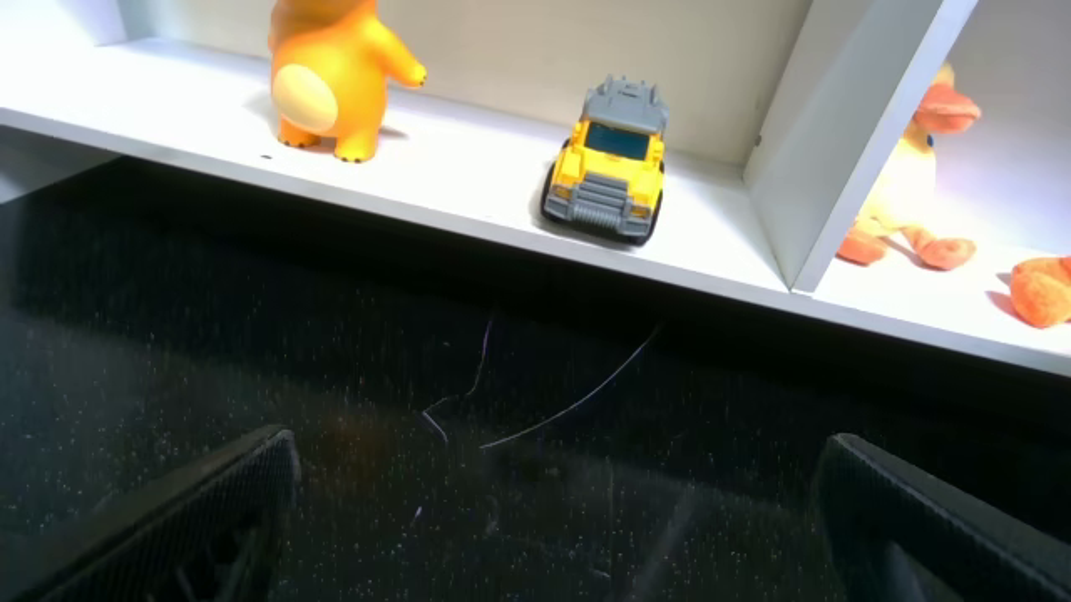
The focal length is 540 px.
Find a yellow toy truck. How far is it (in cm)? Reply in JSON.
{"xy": [608, 173], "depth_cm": 27.1}
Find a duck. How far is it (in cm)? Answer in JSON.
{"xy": [897, 201], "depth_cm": 33.3}
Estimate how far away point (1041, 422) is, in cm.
38.6
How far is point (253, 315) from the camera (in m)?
0.345
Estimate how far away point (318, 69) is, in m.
0.289
